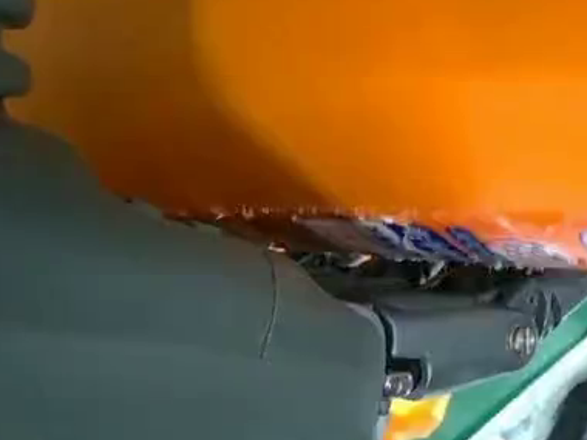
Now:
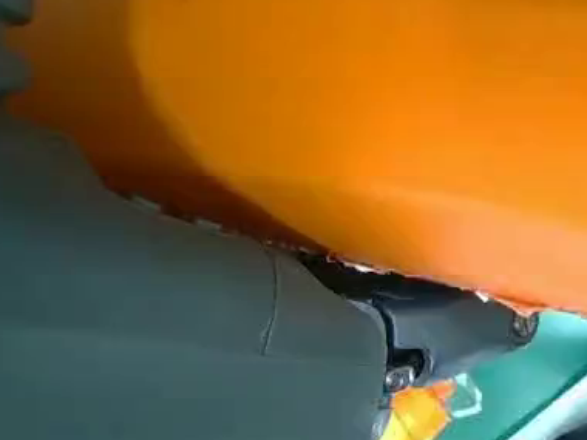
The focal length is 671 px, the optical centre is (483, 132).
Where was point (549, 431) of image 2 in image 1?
[566, 379]
